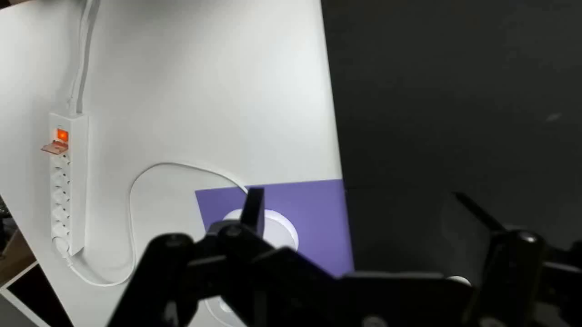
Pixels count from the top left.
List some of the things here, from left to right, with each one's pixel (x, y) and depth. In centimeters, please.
1. white power strip: [67, 147], 62.9 cm
2. white cable: [84, 24], 56.9 cm
3. purple sheet: [317, 210], 63.4 cm

